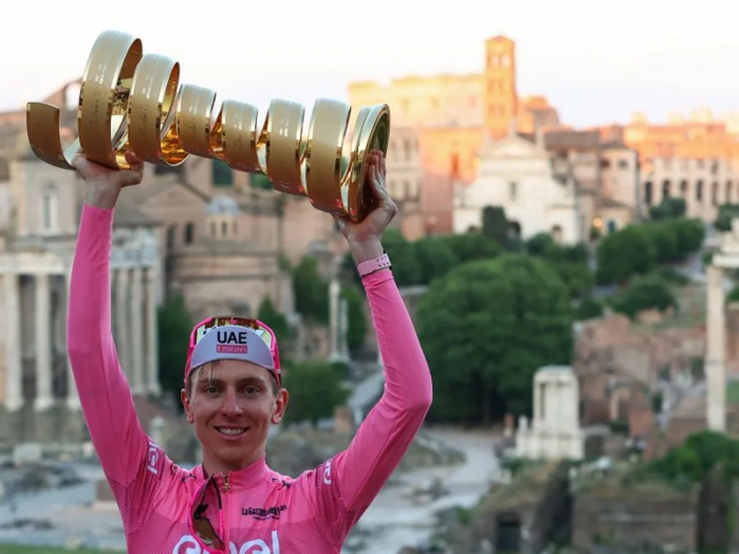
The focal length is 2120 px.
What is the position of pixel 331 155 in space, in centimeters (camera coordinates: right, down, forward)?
(-9, -27, 476)

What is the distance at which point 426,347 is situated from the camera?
46993mm

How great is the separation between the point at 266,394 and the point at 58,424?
3924cm

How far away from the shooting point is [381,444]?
4832mm

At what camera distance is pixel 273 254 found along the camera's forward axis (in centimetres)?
5508

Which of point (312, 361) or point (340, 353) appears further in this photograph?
point (340, 353)

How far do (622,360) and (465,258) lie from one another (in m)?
21.0

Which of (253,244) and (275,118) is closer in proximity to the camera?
(275,118)

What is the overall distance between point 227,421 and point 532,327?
43051 millimetres

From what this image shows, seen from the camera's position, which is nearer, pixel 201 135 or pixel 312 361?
pixel 201 135

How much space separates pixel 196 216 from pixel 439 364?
1369 cm

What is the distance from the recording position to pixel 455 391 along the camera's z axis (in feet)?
152

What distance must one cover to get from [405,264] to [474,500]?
33444 millimetres

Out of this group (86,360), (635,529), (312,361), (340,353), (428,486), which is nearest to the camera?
(86,360)

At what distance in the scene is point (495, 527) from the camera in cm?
2913

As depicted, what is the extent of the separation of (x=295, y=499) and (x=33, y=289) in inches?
1670

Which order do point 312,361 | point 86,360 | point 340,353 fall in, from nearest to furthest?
point 86,360
point 312,361
point 340,353

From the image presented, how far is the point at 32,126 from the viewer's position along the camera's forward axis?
194 inches

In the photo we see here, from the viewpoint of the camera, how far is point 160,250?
53.6m

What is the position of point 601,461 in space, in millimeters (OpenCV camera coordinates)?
(4087, 3248, 37192)

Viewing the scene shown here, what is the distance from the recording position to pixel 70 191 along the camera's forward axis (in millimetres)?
46107

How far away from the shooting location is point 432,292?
51085mm

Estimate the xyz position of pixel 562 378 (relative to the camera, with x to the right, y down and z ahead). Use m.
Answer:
(3.69, 1.95, 40.60)
